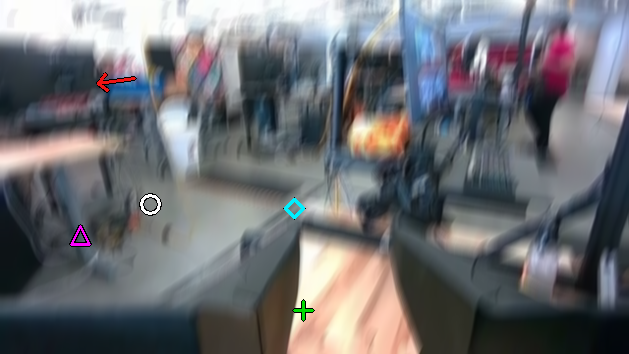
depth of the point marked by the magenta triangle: 8 ft
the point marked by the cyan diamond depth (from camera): 11 ft
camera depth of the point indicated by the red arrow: 10 ft
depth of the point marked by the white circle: 11 ft
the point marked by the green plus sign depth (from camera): 2 ft
